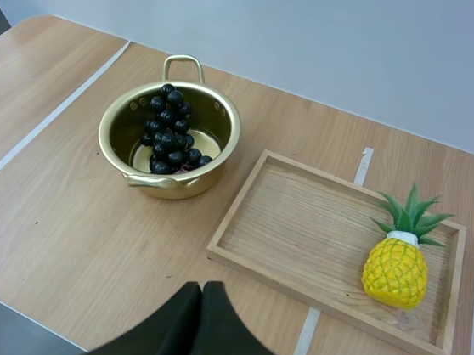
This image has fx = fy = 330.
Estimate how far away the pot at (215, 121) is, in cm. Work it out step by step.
Physical span ≈ 15.9 cm
Edge pixels: (135, 88), (213, 184)
Span in the image = √((213 − 135)² + (184 − 88)²) = 124 px
Depth = focal length × physical span ÷ span in the image = 330 × 15.9 ÷ 124 = 42.3 cm
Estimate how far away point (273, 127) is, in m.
0.493
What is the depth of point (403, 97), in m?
0.457
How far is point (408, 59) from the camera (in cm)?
41.5
